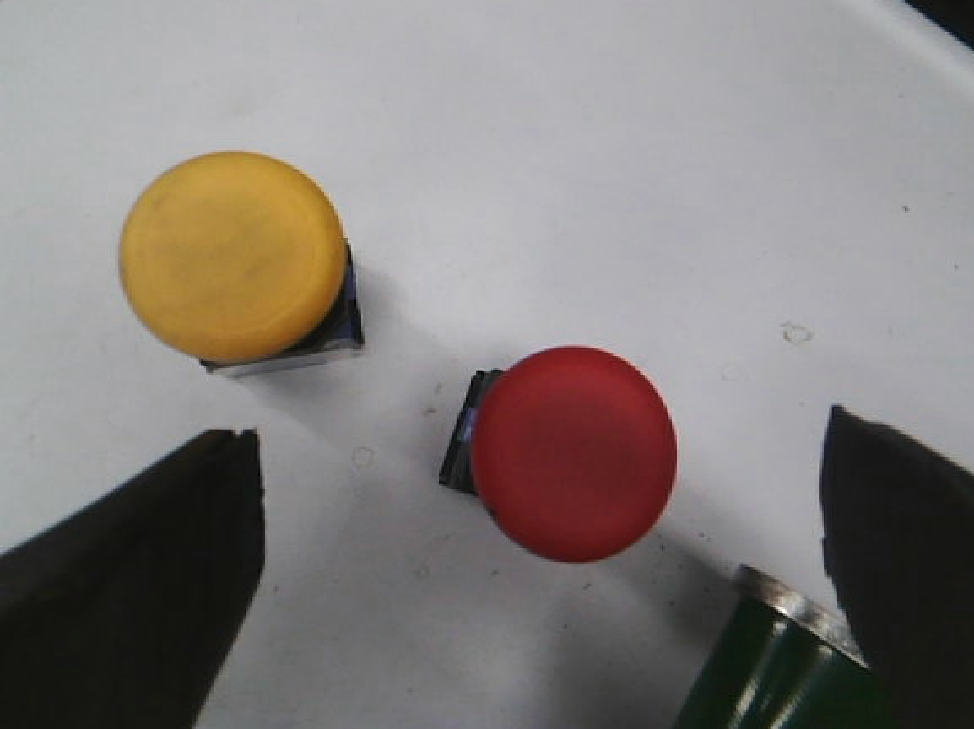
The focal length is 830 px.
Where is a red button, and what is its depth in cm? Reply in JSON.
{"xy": [576, 436], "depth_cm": 15.1}
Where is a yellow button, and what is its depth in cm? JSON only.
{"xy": [233, 242], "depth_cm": 14.7}
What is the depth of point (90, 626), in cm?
6.8
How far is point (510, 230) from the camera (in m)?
0.234
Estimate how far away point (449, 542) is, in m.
0.215
